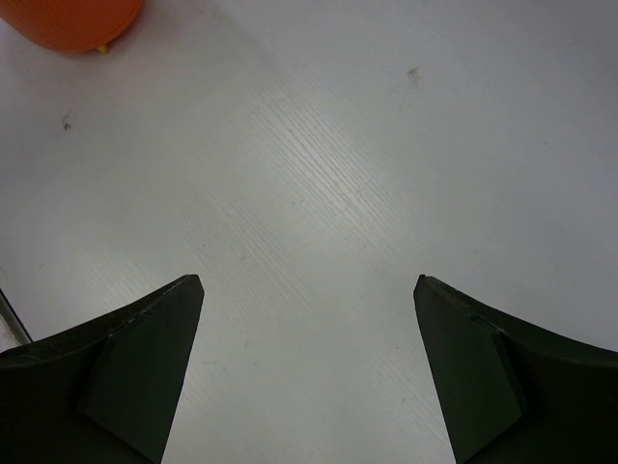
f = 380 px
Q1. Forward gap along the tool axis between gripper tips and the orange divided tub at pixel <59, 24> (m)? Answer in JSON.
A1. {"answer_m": 0.289}

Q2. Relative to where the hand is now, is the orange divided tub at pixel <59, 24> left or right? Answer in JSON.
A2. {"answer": "left"}

